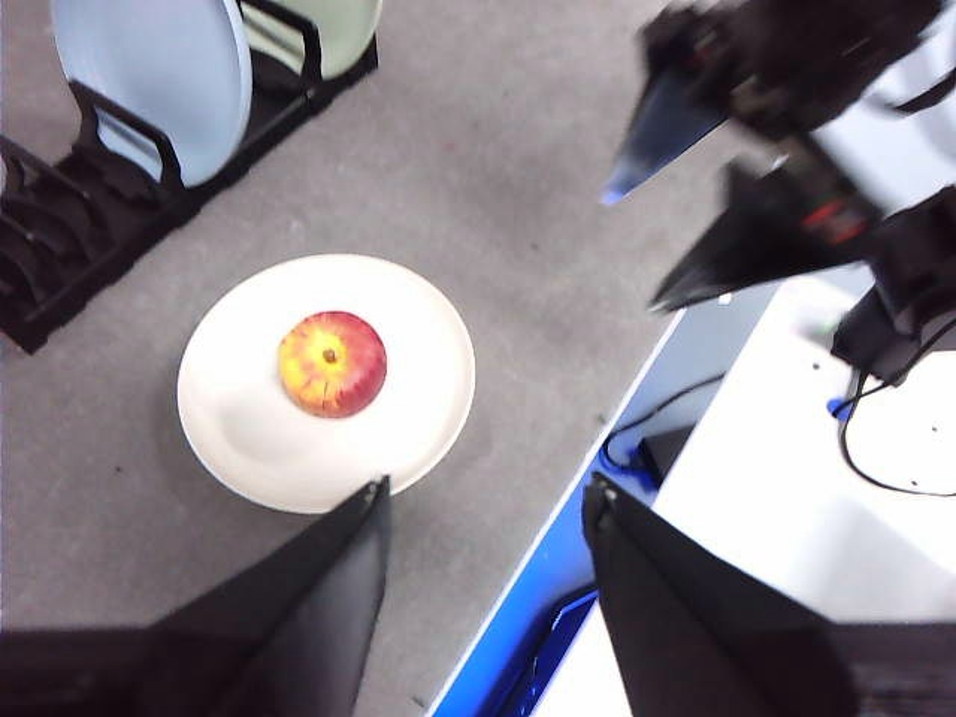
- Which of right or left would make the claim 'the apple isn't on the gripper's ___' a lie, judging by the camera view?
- left
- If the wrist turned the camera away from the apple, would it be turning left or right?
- right
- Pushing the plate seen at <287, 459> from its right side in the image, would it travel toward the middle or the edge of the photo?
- the edge
